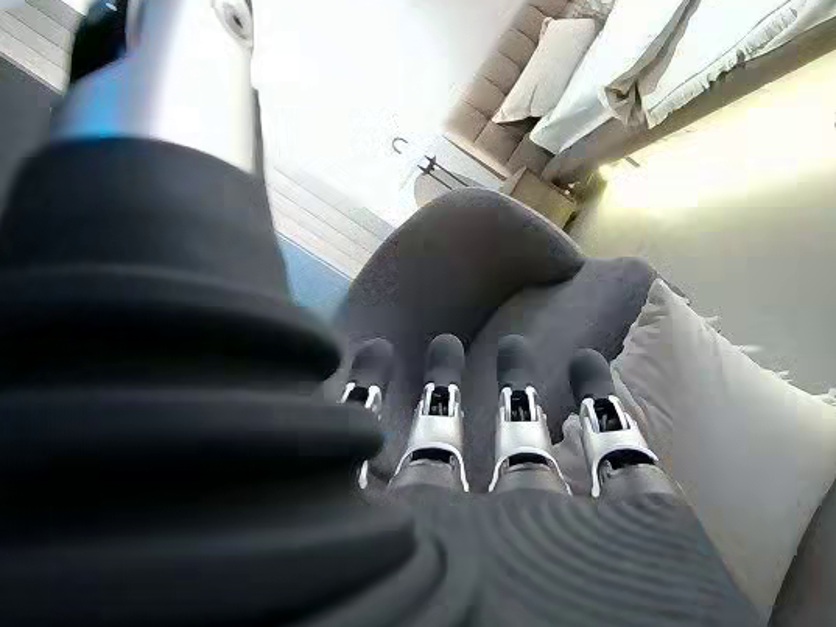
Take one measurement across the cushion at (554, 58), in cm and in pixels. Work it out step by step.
Physical size ≈ 64.4 cm
Endpoints: (522, 119), (575, 19)
Size in pixels = sqrt((575 - 522)^2 + (119 - 19)^2) = 113 px
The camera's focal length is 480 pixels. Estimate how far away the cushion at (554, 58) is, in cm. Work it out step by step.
Distance = focal length * physical size / size in pixels = 480 * 64.4 / 113 = 273.6 cm
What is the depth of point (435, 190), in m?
2.642
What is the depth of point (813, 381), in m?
0.866
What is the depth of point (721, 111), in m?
1.543
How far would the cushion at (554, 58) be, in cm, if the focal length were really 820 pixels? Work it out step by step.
Distance = focal length * physical size / size in pixels = 820 * 64.4 / 113 = 467.3 cm
